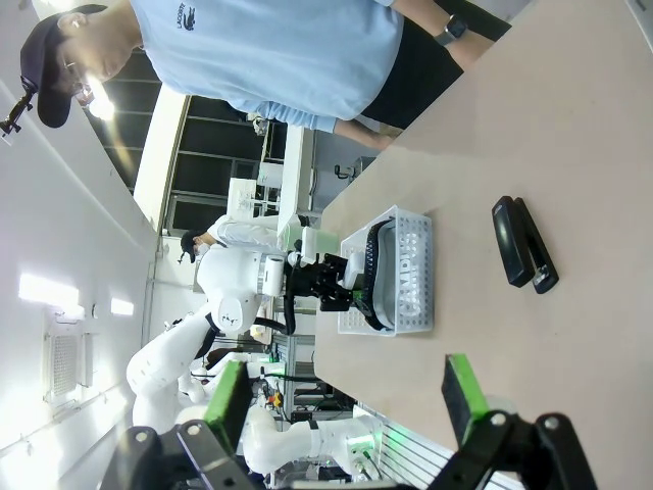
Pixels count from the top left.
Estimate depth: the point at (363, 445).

approx. 38.0 in

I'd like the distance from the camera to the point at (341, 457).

approx. 38.2 in

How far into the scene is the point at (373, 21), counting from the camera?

approx. 23.7 in

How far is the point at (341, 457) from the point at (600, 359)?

approx. 35.0 in

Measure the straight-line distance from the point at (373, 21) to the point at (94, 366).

approx. 135.2 in

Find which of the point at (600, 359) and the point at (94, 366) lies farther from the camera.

the point at (94, 366)

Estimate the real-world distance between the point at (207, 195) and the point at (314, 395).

approx. 144.4 in

